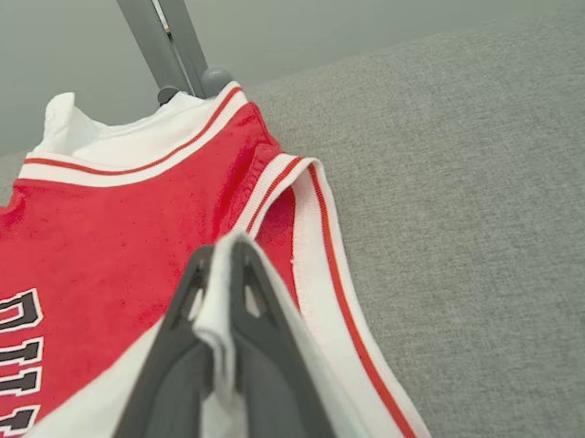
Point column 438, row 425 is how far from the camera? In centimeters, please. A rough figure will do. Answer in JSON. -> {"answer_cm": 16}
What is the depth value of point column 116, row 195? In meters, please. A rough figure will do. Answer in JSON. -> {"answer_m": 0.25}
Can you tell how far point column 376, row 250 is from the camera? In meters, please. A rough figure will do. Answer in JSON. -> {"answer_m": 0.21}
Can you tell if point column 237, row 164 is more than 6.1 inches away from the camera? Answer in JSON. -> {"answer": true}
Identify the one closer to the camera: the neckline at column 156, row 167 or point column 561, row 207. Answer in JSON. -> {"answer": "point column 561, row 207"}
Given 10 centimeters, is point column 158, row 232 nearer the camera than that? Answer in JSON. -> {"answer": false}
